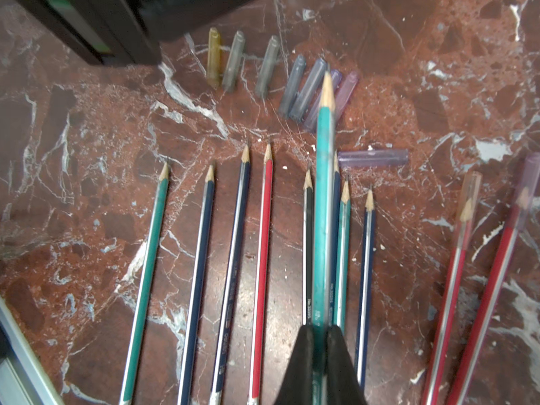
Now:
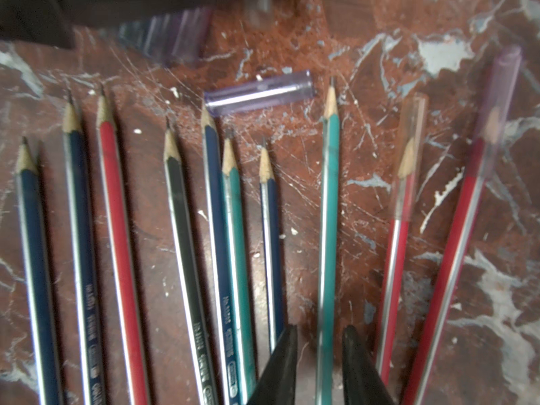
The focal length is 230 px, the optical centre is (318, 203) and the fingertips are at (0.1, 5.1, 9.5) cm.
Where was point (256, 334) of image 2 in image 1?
[347, 316]
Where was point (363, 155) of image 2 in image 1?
[435, 204]
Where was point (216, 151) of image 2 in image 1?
[338, 187]
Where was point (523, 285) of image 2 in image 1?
out of view
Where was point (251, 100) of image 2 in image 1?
[366, 160]
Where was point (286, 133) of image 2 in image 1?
[384, 182]
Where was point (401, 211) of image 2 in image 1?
[461, 244]
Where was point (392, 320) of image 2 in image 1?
[450, 322]
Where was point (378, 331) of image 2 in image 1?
[438, 328]
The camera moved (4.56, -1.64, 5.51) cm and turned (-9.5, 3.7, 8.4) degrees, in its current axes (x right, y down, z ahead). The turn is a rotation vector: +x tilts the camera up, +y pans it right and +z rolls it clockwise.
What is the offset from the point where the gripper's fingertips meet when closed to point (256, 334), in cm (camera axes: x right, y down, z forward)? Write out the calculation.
Match in image 1: (347, 316)
Lens distortion: small
Corrected for the turn = (347, 316) rotated by (9.5, -3.7, -8.4) degrees = (343, 267)
Disparity in x = 343 - 256 = 87 px
Pixels from centre = 343 - 318 = 25 px
Depth = (focal length * move right - pixels from centre * move ahead) / disparity = (230 * 4.56 - 25 * 5.51) / 87 = (1048.8 - 137.75) / 87 = 911.05 / 87 = 10.5 cm
Right of the camera ≈ -2.8 cm
Down from the camera ≈ 5.5 cm
Offset = (right, down, depth) - fingertips = (-2.8, 5.5, 10.5) - (0.1, 5.1, 9.5) = (-2.9, 0.4, 1.0) cm
Would the fingertips close on that exact spot? maybe
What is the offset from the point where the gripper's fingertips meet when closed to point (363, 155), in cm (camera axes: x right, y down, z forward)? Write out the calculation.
Match in image 1: (435, 204)
Lens distortion: small
Corrected for the turn = (435, 204) rotated by (9.5, -3.7, -8.4) degrees = (415, 150)
Disparity in x = 415 - 363 = 52 px
Pixels from centre = 415 - 318 = 97 px
Depth = (focal length * move right - pixels from centre * move ahead) / disparity = (230 * 4.56 - 97 * 5.51) / 52 = (1048.8 - 534.47) / 52 = 514.33 / 52 = 9.9 cm
Right of the camera ≈ 1.9 cm
Down from the camera ≈ -1.9 cm
Offset = (right, down, depth) - fingertips = (1.9, -1.9, 9.9) - (0.1, 5.1, 9.5) = (1.8, -7.0, 0.4) cm
Would the fingertips close on that exact spot? no
